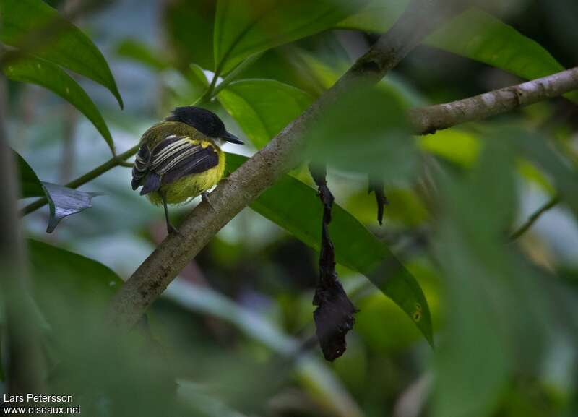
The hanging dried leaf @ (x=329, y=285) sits 45.5cm from the camera.
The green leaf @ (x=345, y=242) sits 47.6cm from the camera.
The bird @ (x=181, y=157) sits 61.8cm from the camera.
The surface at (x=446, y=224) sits 31.0cm from the camera.
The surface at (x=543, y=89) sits 46.2cm from the camera.
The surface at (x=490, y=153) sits 31.0cm from the camera.
